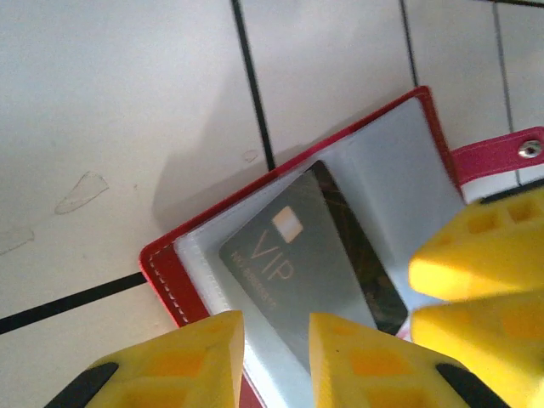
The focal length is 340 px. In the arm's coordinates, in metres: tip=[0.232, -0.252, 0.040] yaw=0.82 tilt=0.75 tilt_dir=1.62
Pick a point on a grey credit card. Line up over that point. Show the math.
Grey credit card: at (286, 257)
Where the gripper would land: (242, 312)
Gap right in the image ≈ 0.017 m
Gap up in the image ≈ 0.017 m
Image right, in the arm's axes = (cos(yaw), sin(yaw)) = (cos(0.82), sin(0.82)) = (0.682, 0.731)
Image up, in the arm's axes = (-sin(yaw), cos(yaw)) = (-0.731, 0.682)
Move = gap right × image right + gap up × image up = 0.017 × (0.682, 0.731) + 0.017 × (-0.731, 0.682) = (-0.001, 0.024) m
Goal = tip + move = (0.232, -0.252) + (-0.001, 0.024) = (0.231, -0.228) m
Distance to move = √((-0.001)² + 0.024²) = 0.024 m
Lined up to begin with (within 0.02 m)? 0.024 ≥ 0.02, so no
